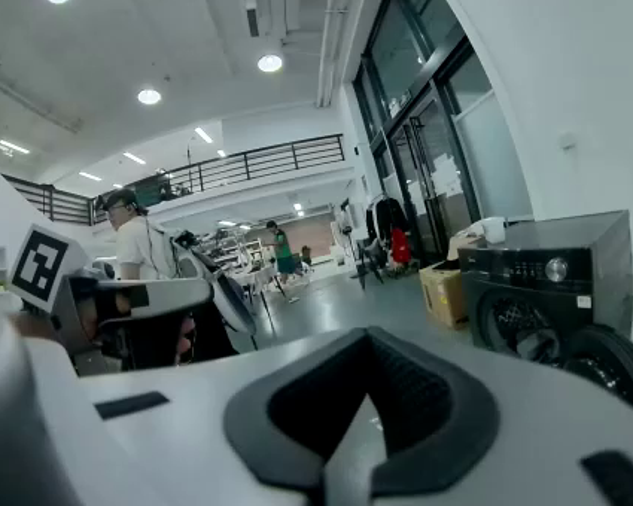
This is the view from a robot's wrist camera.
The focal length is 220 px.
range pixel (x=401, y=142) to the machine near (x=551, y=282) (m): 3.52
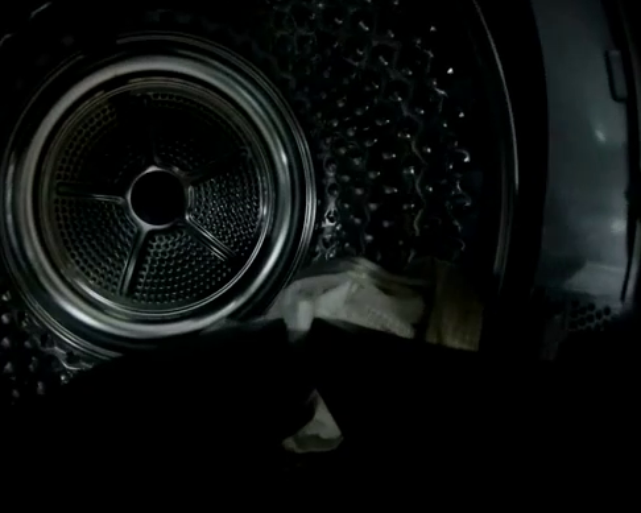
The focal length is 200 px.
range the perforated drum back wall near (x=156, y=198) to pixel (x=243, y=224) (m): 0.17
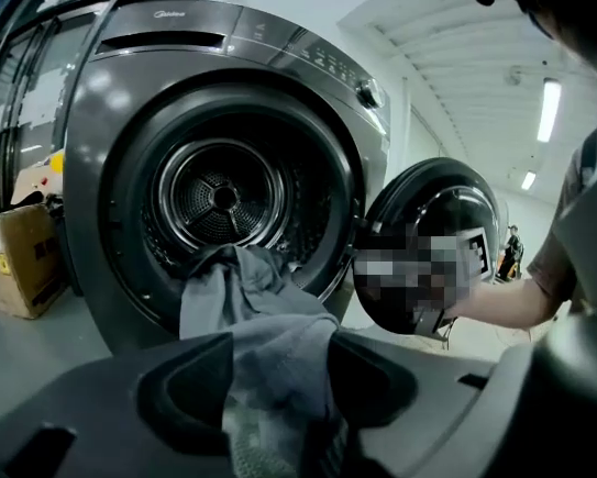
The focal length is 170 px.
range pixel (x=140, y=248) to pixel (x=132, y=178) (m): 0.10
